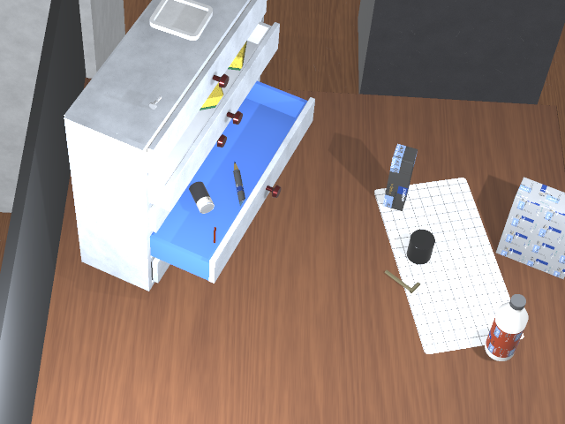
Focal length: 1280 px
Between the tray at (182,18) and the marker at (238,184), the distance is 0.39 m.
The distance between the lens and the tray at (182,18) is 2.47 m.
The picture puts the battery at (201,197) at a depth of 2.64 m.
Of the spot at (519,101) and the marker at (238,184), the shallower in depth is the marker at (238,184).
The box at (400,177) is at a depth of 2.73 m.
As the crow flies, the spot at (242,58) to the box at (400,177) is 0.42 m.
